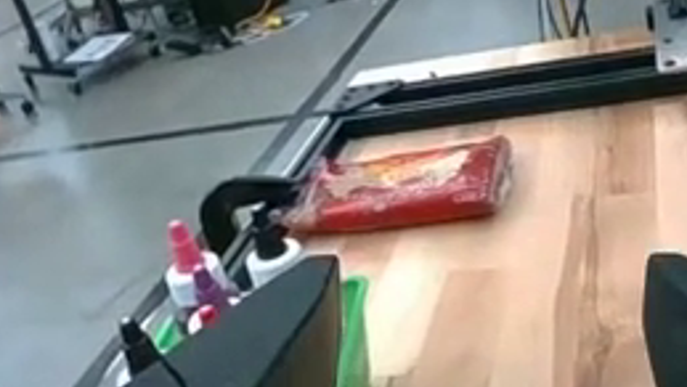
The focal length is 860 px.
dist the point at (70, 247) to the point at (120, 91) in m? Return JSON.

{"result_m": 1.59}

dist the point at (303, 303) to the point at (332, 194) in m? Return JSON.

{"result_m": 0.56}

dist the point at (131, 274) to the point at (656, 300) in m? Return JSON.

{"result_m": 2.58}

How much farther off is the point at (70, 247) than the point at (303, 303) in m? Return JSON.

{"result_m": 2.79}

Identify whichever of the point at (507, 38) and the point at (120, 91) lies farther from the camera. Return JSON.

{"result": "point at (120, 91)"}

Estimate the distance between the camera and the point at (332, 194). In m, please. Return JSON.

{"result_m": 0.65}

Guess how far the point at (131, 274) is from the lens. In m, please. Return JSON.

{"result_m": 2.58}

